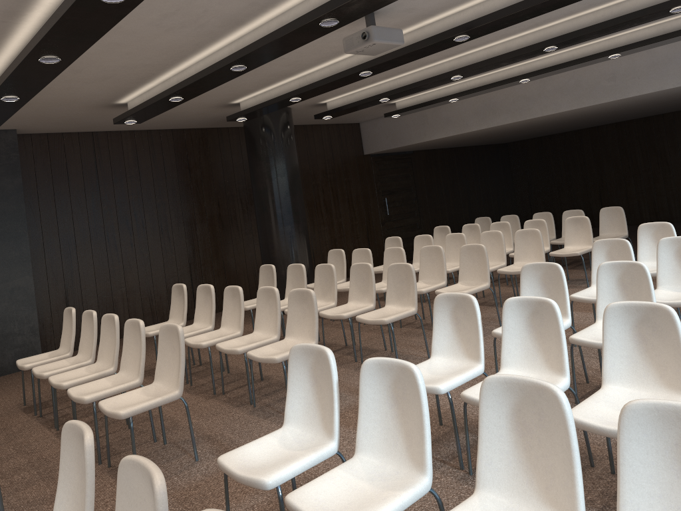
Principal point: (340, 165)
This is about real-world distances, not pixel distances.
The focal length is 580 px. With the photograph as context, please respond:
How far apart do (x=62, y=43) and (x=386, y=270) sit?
4917 millimetres

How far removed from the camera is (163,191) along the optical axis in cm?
949

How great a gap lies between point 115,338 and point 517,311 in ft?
11.4

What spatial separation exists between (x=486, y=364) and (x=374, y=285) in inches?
57.0

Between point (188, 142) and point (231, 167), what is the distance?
899mm

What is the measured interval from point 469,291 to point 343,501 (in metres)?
4.06

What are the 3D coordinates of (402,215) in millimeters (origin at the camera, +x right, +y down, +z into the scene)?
(1399, 1135, 13111)

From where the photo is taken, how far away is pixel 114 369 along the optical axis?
16.1 ft

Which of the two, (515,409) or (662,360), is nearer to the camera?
(515,409)

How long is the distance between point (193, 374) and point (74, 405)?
176 centimetres

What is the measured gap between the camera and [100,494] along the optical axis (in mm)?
3673

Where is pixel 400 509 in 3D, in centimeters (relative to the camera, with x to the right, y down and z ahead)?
(22, 129, 219)

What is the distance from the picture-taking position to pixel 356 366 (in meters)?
5.61

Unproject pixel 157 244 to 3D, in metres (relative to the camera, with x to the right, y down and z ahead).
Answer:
(-2.93, 1.26, 9.31)

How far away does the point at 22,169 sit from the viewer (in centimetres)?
819

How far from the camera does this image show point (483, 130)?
1060cm

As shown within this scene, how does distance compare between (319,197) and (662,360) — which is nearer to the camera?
(662,360)

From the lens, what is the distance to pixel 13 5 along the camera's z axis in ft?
12.3

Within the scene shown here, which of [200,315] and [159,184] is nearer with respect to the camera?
[200,315]

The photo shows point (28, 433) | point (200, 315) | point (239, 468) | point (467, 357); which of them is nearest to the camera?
point (239, 468)

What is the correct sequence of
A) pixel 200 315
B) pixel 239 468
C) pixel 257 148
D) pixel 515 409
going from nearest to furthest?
1. pixel 515 409
2. pixel 239 468
3. pixel 200 315
4. pixel 257 148

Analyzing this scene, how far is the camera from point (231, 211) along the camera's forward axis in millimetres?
10242

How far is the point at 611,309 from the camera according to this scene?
304 cm
